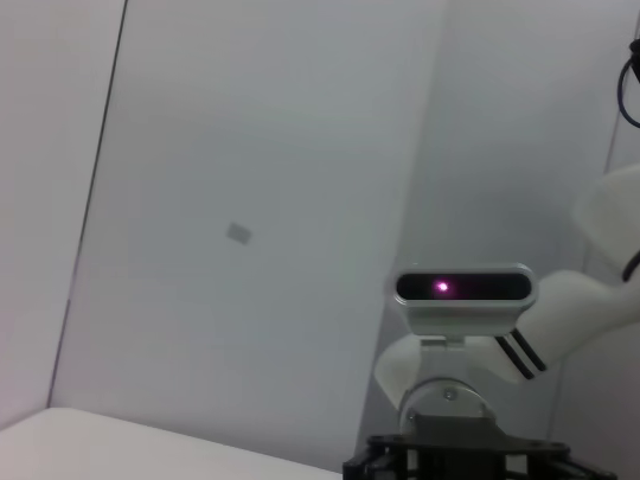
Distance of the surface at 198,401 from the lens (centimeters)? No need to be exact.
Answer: Around 90 cm.
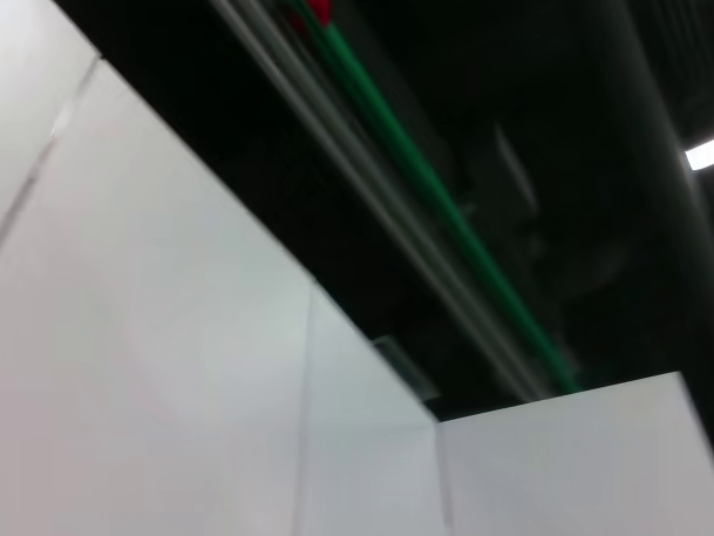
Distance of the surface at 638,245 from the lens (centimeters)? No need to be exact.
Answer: Around 276 cm.
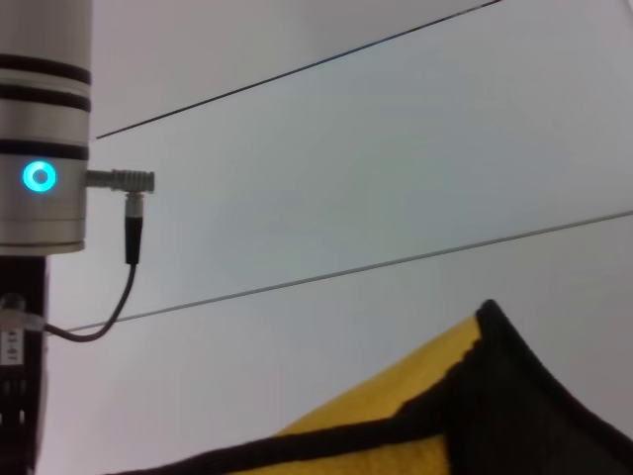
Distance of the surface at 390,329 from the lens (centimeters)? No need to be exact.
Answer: Around 61 cm.
